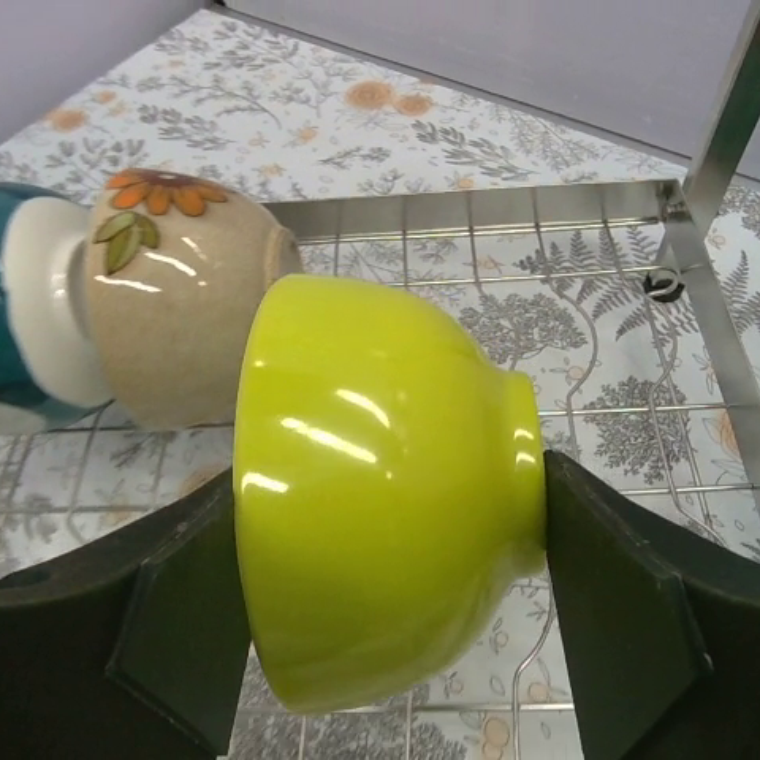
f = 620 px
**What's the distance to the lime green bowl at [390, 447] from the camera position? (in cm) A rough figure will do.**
About 11cm.

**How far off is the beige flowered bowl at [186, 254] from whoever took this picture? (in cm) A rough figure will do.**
Depth: 23cm.

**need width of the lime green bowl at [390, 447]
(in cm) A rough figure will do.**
Around 6cm across.

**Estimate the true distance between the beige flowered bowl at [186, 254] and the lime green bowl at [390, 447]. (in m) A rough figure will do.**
Straight line: 0.16m.

